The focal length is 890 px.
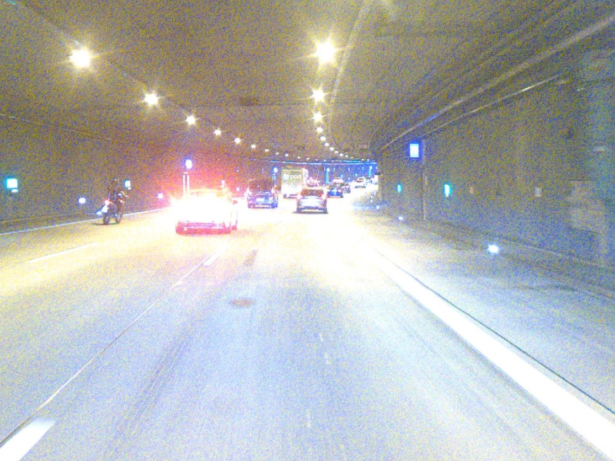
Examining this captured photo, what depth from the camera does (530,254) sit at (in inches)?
763

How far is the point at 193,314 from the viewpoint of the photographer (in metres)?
10.6

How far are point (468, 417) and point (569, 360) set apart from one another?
2.48 m

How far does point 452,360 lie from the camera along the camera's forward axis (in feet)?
26.5

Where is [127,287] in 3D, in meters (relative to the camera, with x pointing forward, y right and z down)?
(13.45, -2.73, 0.81)

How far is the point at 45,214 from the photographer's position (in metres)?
36.7

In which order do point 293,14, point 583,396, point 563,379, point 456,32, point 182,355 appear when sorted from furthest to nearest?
1. point 456,32
2. point 293,14
3. point 182,355
4. point 563,379
5. point 583,396

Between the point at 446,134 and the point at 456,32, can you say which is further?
the point at 446,134

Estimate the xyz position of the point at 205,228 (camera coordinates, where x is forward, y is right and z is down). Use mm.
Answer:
(27919, -3198, -75)

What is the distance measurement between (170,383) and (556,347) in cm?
392

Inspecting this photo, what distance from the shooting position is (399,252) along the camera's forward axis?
855 inches

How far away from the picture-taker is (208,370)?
7476 mm

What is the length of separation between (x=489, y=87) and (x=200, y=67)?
29.4ft

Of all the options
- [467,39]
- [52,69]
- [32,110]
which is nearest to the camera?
[467,39]

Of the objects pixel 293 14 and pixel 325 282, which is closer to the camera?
pixel 325 282

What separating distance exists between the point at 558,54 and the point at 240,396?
42.9 feet

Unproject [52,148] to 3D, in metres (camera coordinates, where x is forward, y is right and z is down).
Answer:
(38.03, -10.97, -3.37)

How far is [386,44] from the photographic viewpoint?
23936mm

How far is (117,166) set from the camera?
165 feet

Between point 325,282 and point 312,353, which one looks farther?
point 325,282

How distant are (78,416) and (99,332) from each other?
346 cm

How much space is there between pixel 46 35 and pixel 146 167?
37.5m

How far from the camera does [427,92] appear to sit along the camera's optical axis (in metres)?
35.4
